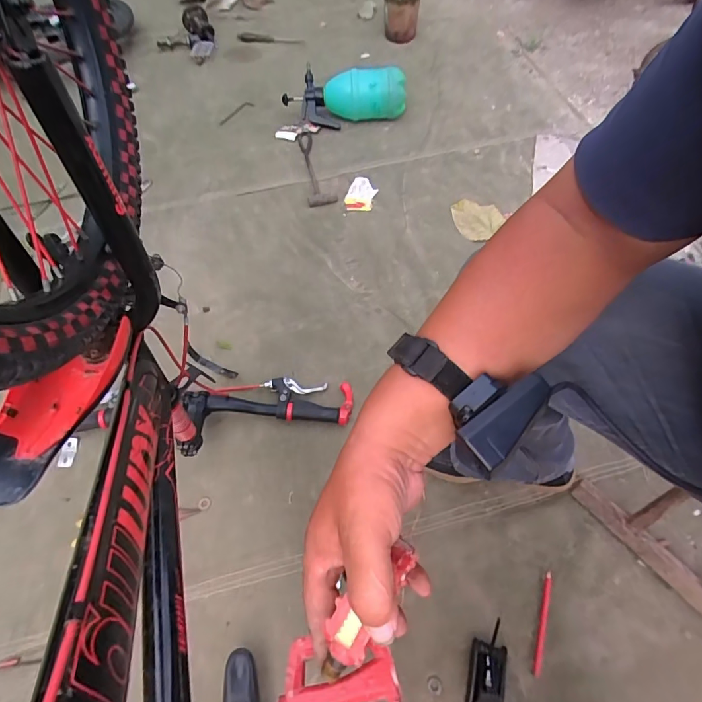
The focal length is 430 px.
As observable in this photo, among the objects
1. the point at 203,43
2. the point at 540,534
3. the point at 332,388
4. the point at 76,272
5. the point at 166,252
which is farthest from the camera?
the point at 203,43

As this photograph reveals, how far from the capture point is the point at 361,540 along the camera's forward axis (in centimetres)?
23.9

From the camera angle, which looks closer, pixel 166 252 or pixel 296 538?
pixel 296 538

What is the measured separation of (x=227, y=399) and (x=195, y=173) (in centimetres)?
67.3

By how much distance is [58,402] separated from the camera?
0.404m

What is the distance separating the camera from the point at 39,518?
2.351 feet

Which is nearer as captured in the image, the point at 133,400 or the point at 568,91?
the point at 133,400

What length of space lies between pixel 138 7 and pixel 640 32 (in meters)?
1.651

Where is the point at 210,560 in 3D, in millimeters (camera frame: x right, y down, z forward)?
(-224, 333, 680)

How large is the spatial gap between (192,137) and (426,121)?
0.653m

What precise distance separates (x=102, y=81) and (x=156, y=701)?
0.606m

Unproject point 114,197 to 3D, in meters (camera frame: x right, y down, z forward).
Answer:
(-0.202, -0.131, 0.364)

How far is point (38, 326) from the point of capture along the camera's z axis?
327 millimetres

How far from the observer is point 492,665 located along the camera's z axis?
569 mm

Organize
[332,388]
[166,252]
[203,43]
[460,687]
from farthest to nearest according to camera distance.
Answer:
[203,43] → [166,252] → [332,388] → [460,687]

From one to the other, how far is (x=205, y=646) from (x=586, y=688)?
53.7 cm

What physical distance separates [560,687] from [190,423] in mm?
651

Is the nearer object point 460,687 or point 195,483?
point 460,687

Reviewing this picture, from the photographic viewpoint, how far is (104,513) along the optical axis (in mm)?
317

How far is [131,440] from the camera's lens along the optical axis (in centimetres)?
40.3

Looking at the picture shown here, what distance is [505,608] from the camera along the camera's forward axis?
0.635 metres

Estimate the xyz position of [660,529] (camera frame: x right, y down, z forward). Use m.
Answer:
(0.490, 0.283, 0.676)

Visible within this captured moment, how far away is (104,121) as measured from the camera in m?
0.481
